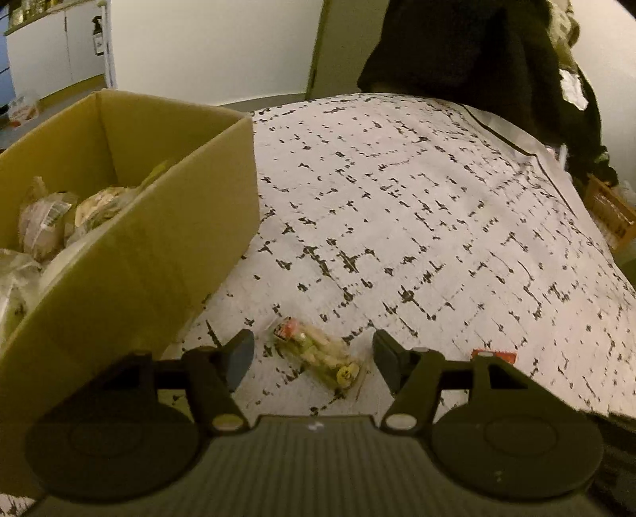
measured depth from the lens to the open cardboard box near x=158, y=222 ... 9.6 cm.
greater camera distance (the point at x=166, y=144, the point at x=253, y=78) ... The point at x=253, y=78.
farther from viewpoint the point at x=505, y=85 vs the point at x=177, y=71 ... The point at x=177, y=71.
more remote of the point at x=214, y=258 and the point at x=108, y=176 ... The point at x=108, y=176.
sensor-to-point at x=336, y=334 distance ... 16.8 cm.
